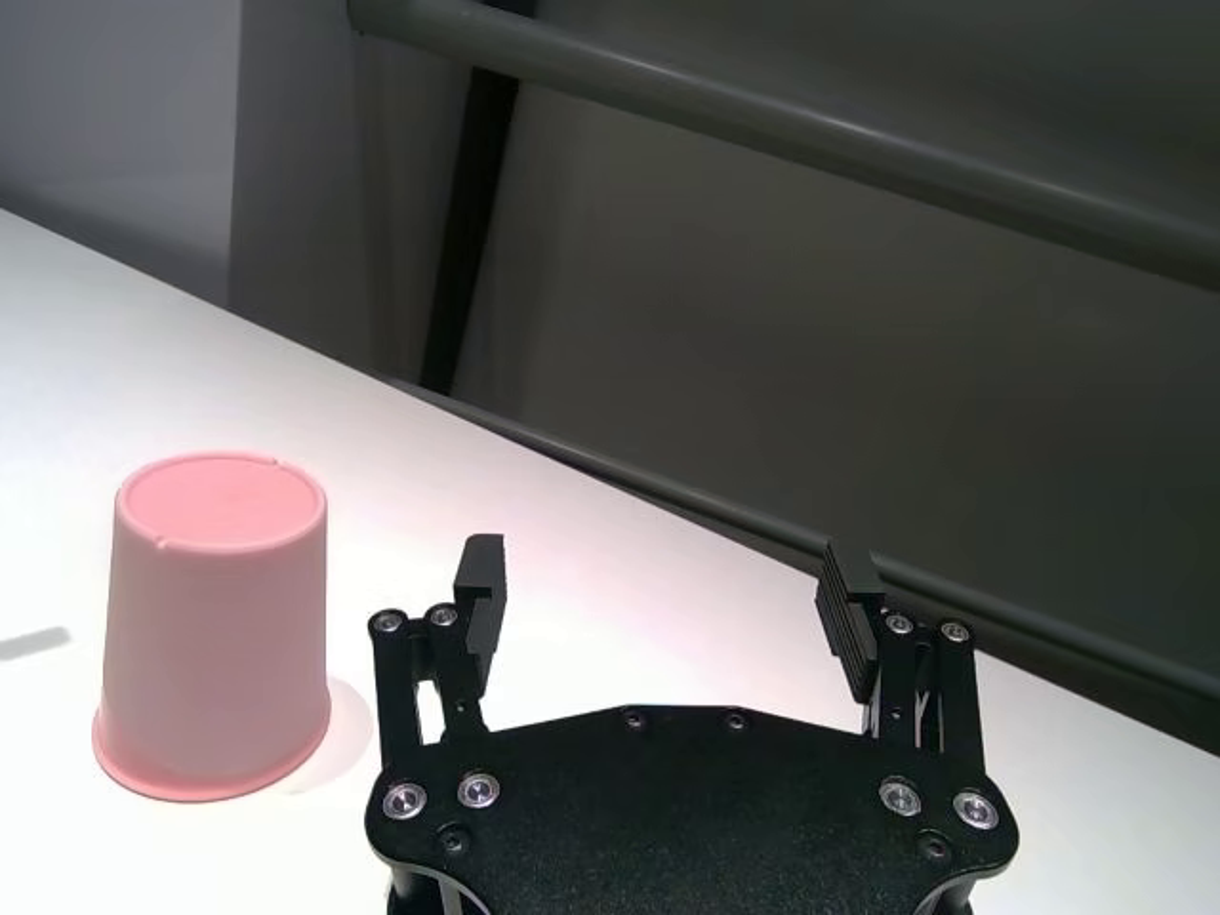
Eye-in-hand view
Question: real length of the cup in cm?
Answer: 10.1 cm

